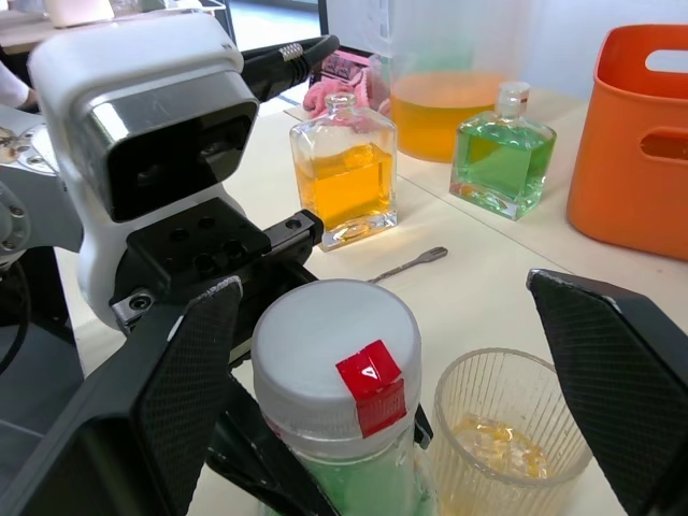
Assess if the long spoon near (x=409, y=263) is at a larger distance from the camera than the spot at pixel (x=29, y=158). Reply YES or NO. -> YES
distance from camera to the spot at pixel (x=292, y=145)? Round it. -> Approx. 16in
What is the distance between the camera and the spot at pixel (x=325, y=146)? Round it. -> Approx. 15in
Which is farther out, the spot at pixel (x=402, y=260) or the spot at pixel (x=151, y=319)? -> The spot at pixel (x=402, y=260)
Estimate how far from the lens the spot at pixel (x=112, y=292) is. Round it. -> Approx. 6in
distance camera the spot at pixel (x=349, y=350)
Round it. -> Approx. 4in
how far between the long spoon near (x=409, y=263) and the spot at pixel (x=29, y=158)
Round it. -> Approx. 12in
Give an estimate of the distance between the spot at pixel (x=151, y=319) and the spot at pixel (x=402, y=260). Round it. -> Approx. 14in
